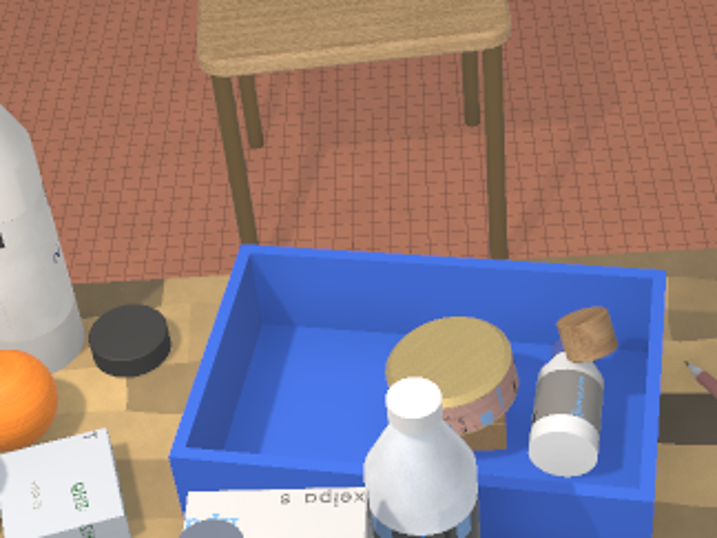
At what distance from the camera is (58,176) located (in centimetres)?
274.2

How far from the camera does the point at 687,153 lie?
264.4 cm

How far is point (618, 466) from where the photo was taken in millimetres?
1052

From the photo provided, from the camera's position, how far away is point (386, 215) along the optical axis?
8.507 ft

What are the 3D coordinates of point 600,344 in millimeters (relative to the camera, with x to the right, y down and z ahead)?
(159, 49, 1044)

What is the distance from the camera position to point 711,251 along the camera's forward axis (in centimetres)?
119.9

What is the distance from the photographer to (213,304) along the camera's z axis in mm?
1201

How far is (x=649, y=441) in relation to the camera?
0.972 meters

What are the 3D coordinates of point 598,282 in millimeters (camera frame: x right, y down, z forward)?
(164, 9, 1087)

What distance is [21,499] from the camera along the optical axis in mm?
1041

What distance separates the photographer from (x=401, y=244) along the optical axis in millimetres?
2539
